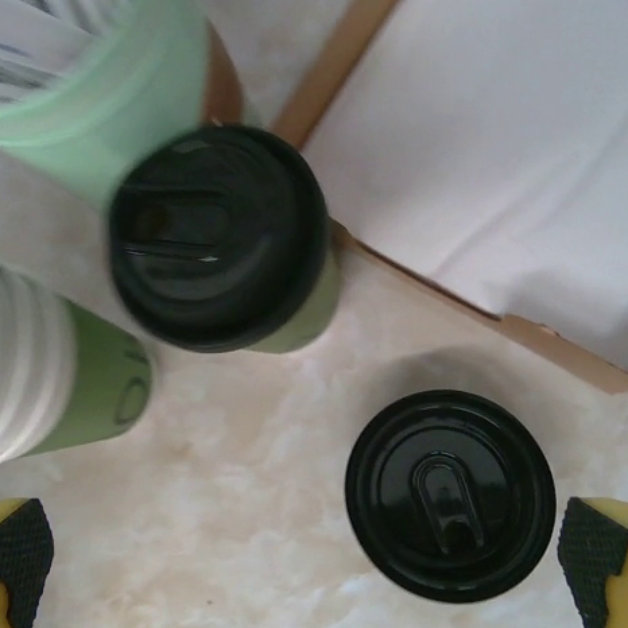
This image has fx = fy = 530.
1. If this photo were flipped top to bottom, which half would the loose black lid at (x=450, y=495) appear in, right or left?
right
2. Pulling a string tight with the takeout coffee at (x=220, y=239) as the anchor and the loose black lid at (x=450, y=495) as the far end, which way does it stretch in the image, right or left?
right
